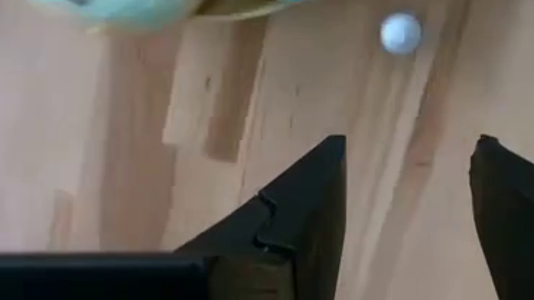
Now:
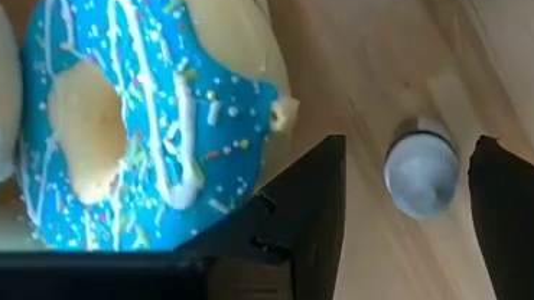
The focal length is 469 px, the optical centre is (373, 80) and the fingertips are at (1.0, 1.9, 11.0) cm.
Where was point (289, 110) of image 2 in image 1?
out of view
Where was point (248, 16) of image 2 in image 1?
out of view
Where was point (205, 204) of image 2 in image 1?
out of view
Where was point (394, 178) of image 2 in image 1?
[387, 29]
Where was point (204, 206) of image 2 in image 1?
out of view
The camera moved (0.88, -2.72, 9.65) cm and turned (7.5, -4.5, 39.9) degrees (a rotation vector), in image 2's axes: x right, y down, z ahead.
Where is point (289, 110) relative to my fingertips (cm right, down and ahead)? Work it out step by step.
Same point in image 1: out of view, so can't triangulate
Depth ≈ 9.6 cm
Right of the camera = (x - centre x) · depth / focal length = (289 - 373) · 9.6 / 469 = -1.7 cm
Down from the camera = (y - centre y) · depth / focal length = (110 - 80) · 9.6 / 469 = 0.6 cm
Offset = (right, down, depth) - fingertips = (-1.7, 0.6, 9.6) - (1.0, 1.9, 11.0) = (-2.7, -1.3, -1.4) cm
If I closed now, would that point be between the fingertips? maybe
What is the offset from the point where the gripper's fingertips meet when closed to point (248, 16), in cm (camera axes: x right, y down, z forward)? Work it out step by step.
Same point in image 1: out of view, so can't triangulate
Depth ≈ 10.2 cm
Right of the camera = (x - centre x) · depth / focal length = (248 - 373) · 10.2 / 469 = -2.7 cm
Down from the camera = (y - centre y) · depth / focal length = (16 - 80) · 10.2 / 469 = -1.4 cm
Offset = (right, down, depth) - fingertips = (-2.7, -1.4, 10.2) - (1.0, 1.9, 11.0) = (-3.7, -3.3, -0.8) cm
If I closed now, would that point be between the fingertips? no
